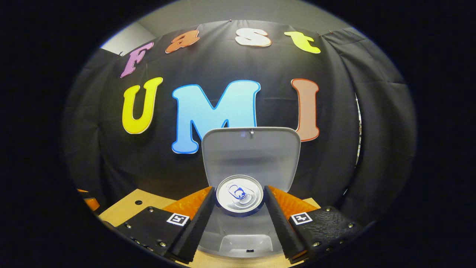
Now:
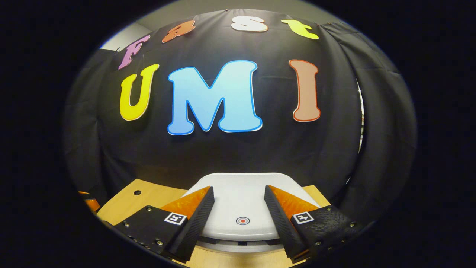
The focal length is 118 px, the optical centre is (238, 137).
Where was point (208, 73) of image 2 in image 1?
[212, 92]
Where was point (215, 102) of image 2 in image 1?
[220, 123]
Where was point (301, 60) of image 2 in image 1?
[302, 79]
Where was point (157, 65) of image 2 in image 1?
[161, 79]
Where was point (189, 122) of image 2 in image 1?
[193, 142]
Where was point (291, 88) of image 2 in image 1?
[292, 108]
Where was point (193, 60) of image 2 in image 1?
[197, 77]
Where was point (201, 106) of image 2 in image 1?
[205, 127]
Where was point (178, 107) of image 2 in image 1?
[183, 126]
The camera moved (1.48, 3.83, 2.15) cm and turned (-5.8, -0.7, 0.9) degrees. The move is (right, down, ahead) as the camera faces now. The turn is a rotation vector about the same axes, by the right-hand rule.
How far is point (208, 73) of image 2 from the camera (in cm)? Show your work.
Match in image 1: (212, 92)
Lens distortion: too large to triangulate
Depth ~ 35.8 cm
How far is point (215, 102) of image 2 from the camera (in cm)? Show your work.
Match in image 1: (220, 123)
Lens distortion: too large to triangulate
Depth ~ 37.8 cm
